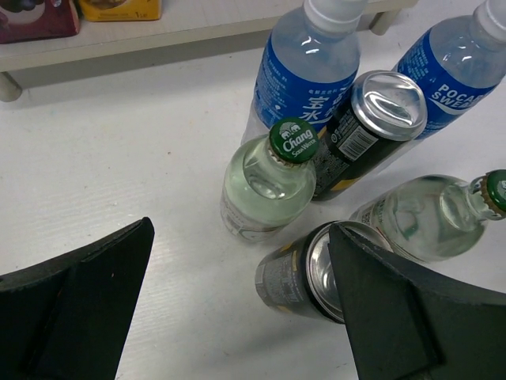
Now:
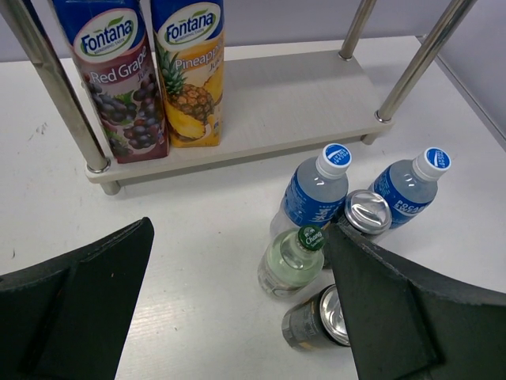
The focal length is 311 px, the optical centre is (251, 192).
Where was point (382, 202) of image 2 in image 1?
[413, 89]
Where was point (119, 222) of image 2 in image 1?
[21, 141]
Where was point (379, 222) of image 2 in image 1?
[408, 121]
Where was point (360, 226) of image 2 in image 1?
[377, 128]
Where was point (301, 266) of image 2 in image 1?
[281, 195]
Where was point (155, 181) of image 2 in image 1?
[75, 82]
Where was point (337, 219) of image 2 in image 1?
[339, 120]
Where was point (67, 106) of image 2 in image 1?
out of view
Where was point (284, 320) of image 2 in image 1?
[258, 270]
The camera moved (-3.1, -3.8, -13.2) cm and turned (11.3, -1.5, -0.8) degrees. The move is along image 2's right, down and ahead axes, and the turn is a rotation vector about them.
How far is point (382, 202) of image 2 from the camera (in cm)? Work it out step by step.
Same point in image 1: (413, 89)
Lens distortion: small
Corrected for the turn = (413, 89) rotated by (-11.3, 1.5, 0.8) degrees = (417, 155)
Disparity in y = 155 - 202 = -47 px
Pixels from centre = 155 - 192 = -37 px
Depth = (focal length * move down - pixels from centre * move ahead) / disparity = (311 * (-3.8) - (-37) * (-13.2)) / (-47) = (-1181.8 - 488.4) / (-47) = -1670.2 / (-47) = 35.5 cm
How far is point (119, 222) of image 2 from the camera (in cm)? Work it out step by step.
Same point in image 1: (21, 141)
Lens distortion: small
Corrected for the turn = (21, 141) rotated by (-11.3, 1.5, 0.8) degrees = (37, 200)
Disparity in x = 37 - 119 = -82 px
Pixels from centre = 37 - 251 = -214 px
Depth = (focal length * move right - pixels from centre * move ahead) / disparity = (311 * (-3.1) - (-214) * (-13.2)) / (-82) = (-964.1 - 2824.8) / (-82) = -3788.9 / (-82) = 46.2 cm
